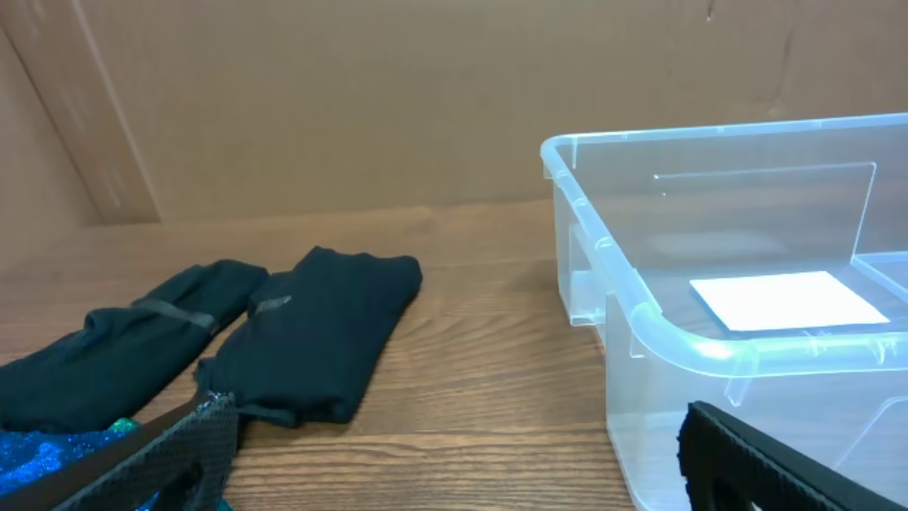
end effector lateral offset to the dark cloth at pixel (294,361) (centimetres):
11.0 left
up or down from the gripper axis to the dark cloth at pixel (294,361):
down
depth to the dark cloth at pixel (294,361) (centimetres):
31.0
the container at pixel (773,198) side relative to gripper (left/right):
right
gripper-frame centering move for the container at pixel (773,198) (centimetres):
27.5 right / 5.6 down
